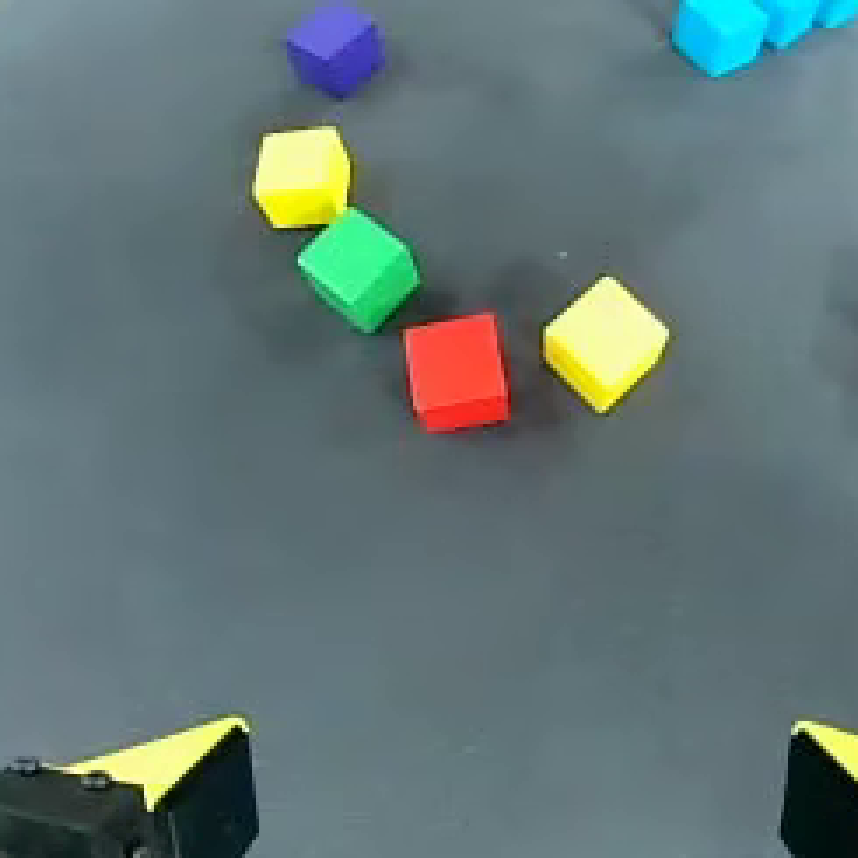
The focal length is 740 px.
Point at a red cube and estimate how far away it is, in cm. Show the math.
Position in the image: (457, 369)
Opposite edges: (409, 381), (506, 366)
Span in pixels = sqrt((506 - 409)^2 + (381 - 366)^2) = 98 px
Actual span: about 3.2 cm
Depth = focal length * actual span / span in pixels = 740 * 3.2 / 98 = 24.2 cm
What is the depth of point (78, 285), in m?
0.288
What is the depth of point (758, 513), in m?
0.256
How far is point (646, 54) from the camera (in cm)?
30.4
